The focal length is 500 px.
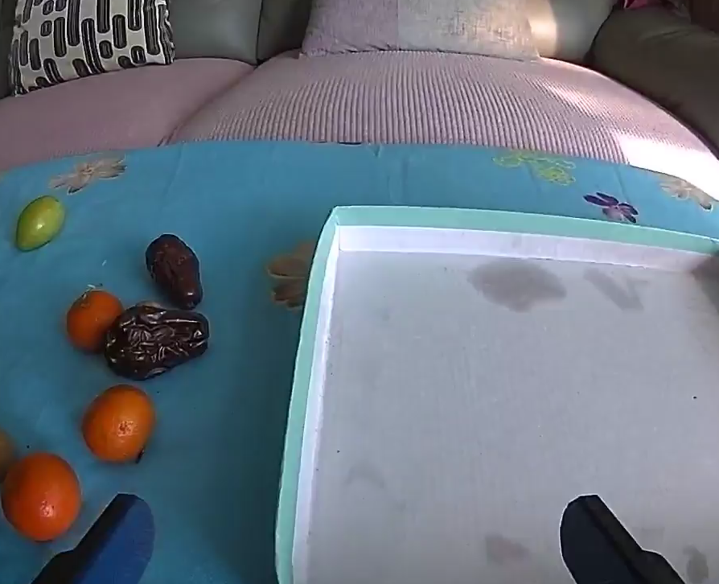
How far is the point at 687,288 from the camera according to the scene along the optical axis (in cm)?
28.5

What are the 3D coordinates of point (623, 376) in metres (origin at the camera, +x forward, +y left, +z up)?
(0.226, -0.137, -0.040)

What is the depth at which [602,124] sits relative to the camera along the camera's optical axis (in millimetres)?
532

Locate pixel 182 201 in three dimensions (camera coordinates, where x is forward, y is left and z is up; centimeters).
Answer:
(37.6, 14.1, 7.6)

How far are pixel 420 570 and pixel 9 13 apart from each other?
1.532m

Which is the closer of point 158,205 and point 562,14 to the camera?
point 158,205

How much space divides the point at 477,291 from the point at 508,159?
20.9cm

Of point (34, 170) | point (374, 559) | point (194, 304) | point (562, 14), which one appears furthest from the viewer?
point (562, 14)

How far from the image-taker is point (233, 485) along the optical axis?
18.6cm

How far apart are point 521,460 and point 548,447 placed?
0.050 ft

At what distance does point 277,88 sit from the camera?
2.003 feet

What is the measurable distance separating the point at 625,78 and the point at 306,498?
0.926 meters

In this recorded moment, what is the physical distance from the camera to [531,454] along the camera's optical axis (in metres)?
0.195

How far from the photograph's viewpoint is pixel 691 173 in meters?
0.491

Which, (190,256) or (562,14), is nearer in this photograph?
(190,256)

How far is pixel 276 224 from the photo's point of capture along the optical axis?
344mm

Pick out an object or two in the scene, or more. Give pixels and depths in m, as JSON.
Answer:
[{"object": "pink cover", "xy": [421, 96], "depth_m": 0.557}]

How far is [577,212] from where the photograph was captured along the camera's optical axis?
0.359m
